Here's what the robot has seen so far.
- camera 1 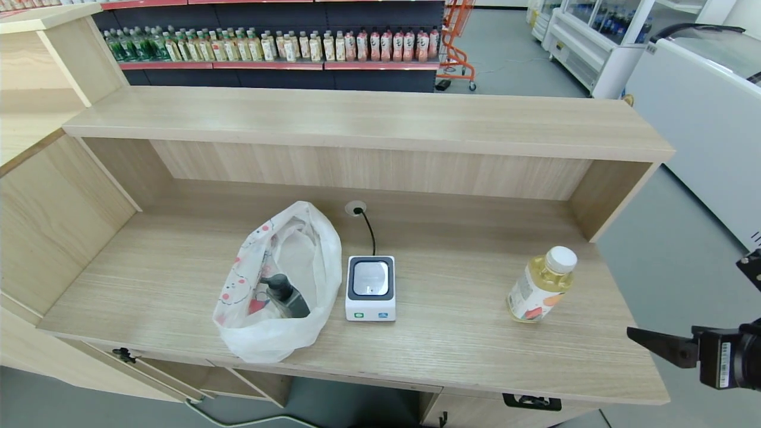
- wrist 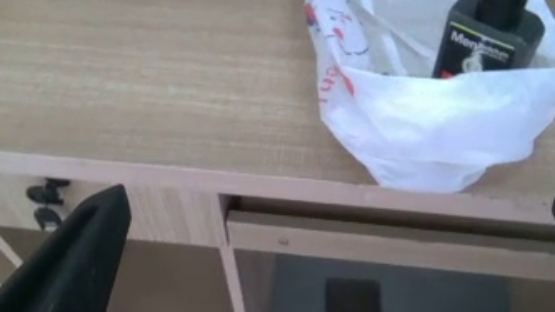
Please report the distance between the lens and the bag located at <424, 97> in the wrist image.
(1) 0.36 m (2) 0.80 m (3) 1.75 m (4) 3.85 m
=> (1) 0.36 m
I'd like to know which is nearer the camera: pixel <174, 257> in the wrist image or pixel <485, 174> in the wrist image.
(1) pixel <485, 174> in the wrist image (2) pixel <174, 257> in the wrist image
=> (1) pixel <485, 174> in the wrist image
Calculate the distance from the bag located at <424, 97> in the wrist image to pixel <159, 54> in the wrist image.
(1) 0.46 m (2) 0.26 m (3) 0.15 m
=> (2) 0.26 m
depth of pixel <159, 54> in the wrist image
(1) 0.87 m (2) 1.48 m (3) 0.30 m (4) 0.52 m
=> (4) 0.52 m
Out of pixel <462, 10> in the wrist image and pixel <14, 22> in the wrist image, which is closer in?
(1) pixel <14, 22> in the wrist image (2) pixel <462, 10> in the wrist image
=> (2) pixel <462, 10> in the wrist image
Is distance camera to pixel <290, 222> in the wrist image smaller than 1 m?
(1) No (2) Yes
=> (2) Yes
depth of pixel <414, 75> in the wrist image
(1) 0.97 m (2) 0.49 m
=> (2) 0.49 m
